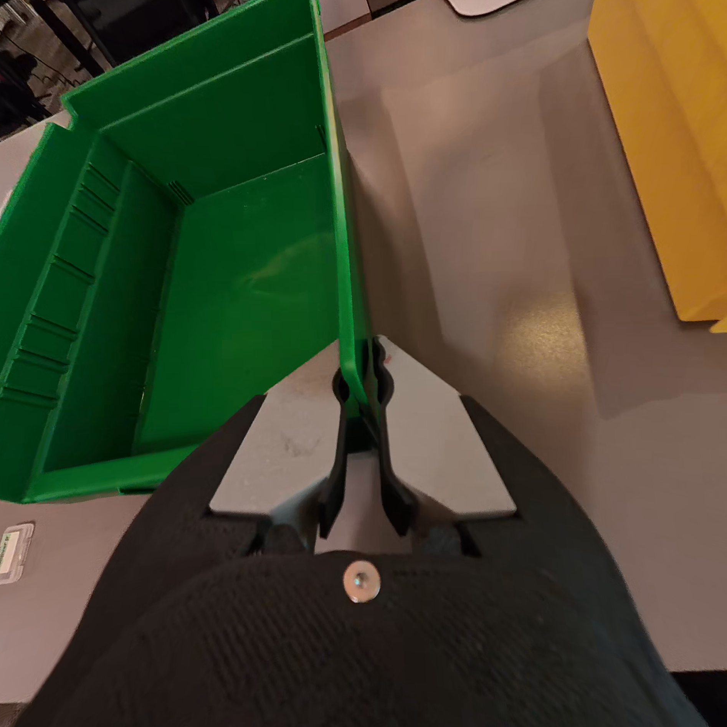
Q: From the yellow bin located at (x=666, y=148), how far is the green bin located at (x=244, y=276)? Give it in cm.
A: 27.4 cm
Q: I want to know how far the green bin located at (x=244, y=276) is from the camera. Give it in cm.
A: 25.6 cm
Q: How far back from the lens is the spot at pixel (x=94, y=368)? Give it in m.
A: 0.207 m
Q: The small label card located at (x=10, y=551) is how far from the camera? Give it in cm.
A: 22.4 cm
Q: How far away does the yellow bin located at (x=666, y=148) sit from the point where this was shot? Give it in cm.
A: 15.7 cm
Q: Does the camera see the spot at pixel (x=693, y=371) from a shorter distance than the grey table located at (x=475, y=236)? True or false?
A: True
